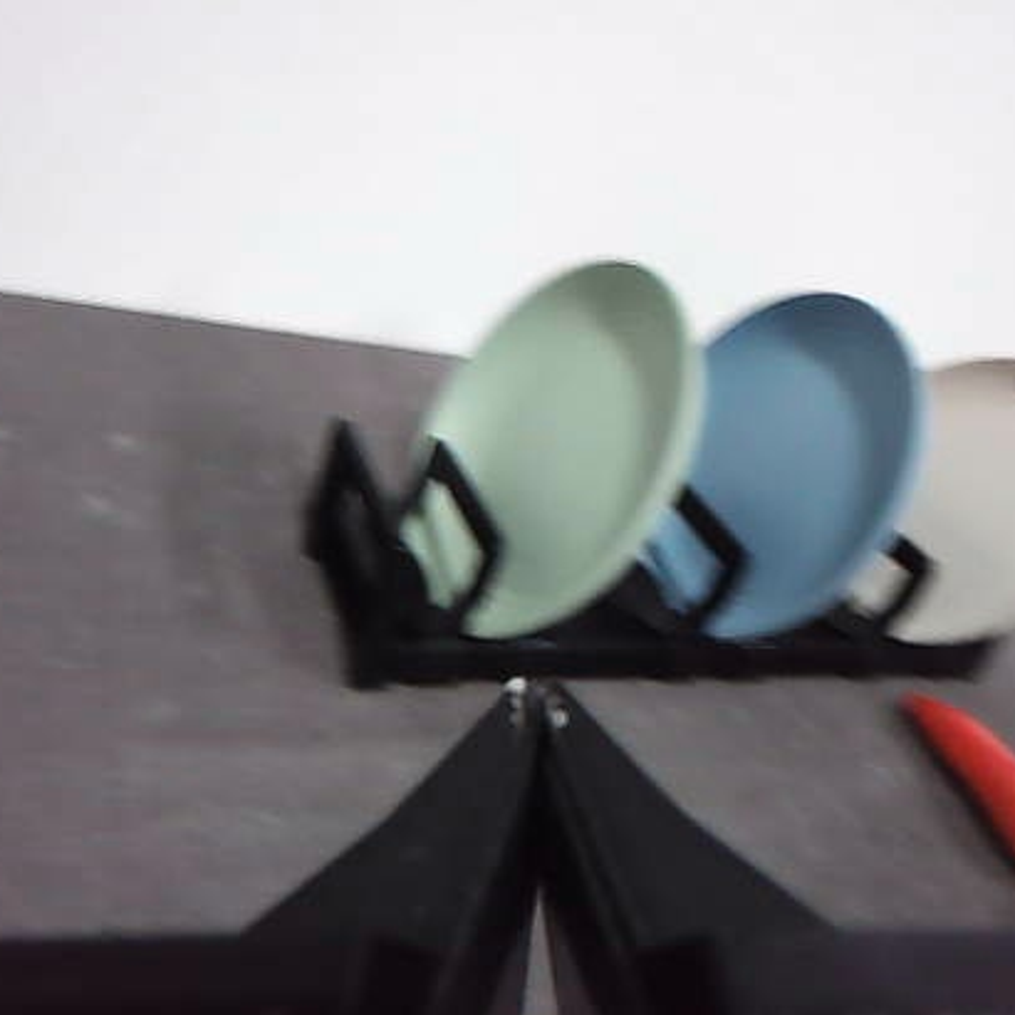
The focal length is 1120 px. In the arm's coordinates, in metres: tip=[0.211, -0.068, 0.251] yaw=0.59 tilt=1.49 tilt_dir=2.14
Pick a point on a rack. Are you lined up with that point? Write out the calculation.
Rack: pixel (441, 612)
Spot straight below the gripper: below the image
Gap right in the image ≈ 0.015 m
Gap up in the image ≈ 0.359 m
Image right, in the arm's axes = (cos(yaw), sin(yaw)) = (cos(0.59), sin(0.59)) = (0.831, 0.556)
Image up, in the arm's axes = (-sin(yaw), cos(yaw)) = (-0.556, 0.831)
Move = gap right × image right + gap up × image up = 0.015 × (0.831, 0.556) + 0.359 × (-0.556, 0.831) = (-0.187, 0.307) m
Goal = tip + move = (0.211, -0.068) + (-0.187, 0.307) = (0.024, 0.239) m
Length of the move = √((-0.187)² + 0.307²) = 0.359 m
Lined up (within 0.02 m)? 0.359 ≥ 0.02, so no
